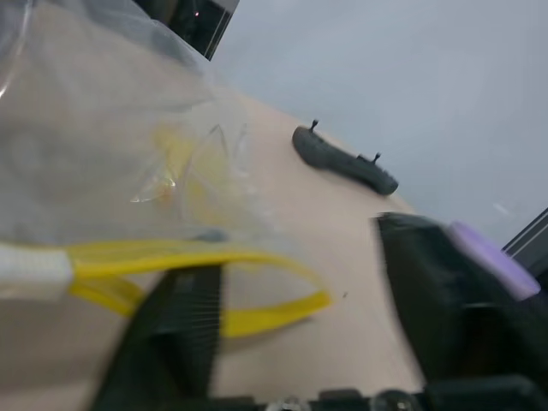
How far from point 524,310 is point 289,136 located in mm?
527

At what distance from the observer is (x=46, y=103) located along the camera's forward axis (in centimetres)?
21.3

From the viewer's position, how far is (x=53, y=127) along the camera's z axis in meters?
0.198

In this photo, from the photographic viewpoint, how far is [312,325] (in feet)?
0.671

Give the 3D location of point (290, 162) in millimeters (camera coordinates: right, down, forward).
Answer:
(29, -57, 464)

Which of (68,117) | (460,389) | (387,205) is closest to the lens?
(460,389)

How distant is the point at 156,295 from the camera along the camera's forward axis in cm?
7.5

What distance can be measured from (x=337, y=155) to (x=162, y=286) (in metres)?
0.447

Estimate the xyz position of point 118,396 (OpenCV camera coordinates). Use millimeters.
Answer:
(-27, 34, 60)

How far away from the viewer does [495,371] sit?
0.065 m

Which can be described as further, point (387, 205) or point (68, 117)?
point (387, 205)

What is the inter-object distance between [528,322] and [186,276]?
0.069m

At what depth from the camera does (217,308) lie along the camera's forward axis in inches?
3.08

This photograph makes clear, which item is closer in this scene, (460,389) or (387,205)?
(460,389)

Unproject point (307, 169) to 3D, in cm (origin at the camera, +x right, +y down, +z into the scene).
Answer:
(5.4, -4.9, 47.8)

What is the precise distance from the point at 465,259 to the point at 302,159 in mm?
428

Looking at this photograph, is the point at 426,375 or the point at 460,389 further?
the point at 426,375

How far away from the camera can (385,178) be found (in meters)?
0.547

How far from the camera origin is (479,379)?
2.16 inches

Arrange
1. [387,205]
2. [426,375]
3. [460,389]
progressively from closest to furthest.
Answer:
[460,389], [426,375], [387,205]

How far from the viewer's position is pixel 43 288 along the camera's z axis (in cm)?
7.9
